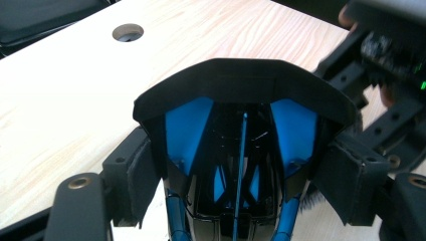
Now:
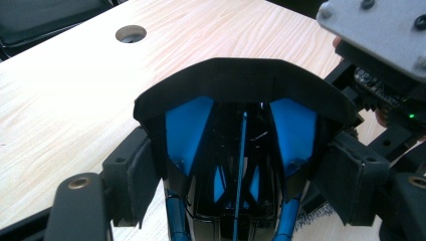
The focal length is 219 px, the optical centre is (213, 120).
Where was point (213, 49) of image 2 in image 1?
[212, 48]
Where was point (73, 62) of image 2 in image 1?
[69, 62]
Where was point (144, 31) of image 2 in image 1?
[141, 30]
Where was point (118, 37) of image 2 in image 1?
[114, 36]
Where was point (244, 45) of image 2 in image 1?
[243, 43]
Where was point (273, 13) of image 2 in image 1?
[272, 11]
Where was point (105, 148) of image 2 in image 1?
[103, 149]
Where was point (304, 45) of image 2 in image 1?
[304, 43]
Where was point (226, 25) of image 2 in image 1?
[225, 23]
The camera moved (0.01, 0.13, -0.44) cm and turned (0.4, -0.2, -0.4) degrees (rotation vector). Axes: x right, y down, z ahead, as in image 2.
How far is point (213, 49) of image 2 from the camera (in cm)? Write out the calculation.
Same point in image 1: (212, 48)
Lens distortion: small
Corrected for the turn = (212, 48) rotated by (-0.4, 0.2, 0.4) degrees = (213, 50)
Parallax in y = 50 - 49 = 1 px, too small to triangulate
Estimated depth ≈ 34.3 cm
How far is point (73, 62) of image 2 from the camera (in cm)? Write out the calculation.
Same point in image 1: (69, 62)
Lens distortion: small
Corrected for the turn = (69, 62) rotated by (-0.4, 0.2, 0.4) degrees = (71, 63)
Parallax in x = 71 - 73 = -2 px, too small to triangulate
Estimated depth ≈ 31.1 cm
